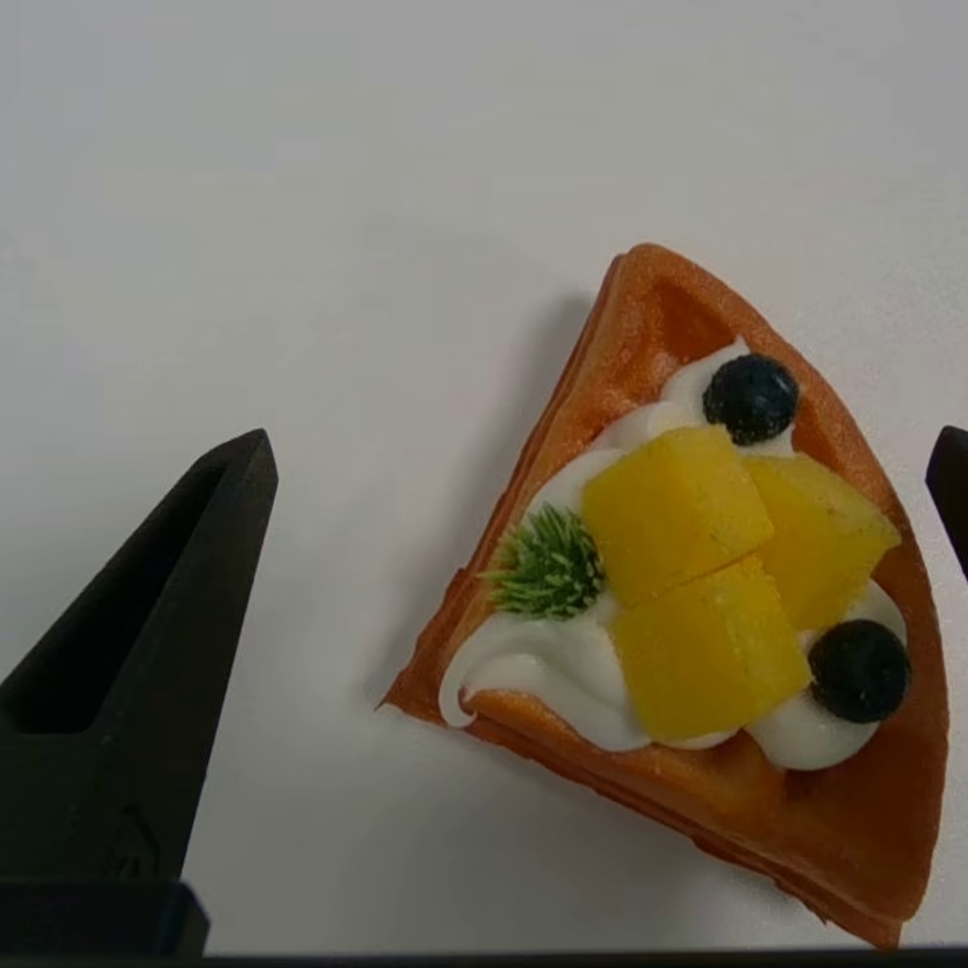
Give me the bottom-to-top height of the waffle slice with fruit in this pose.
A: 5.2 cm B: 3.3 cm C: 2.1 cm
A
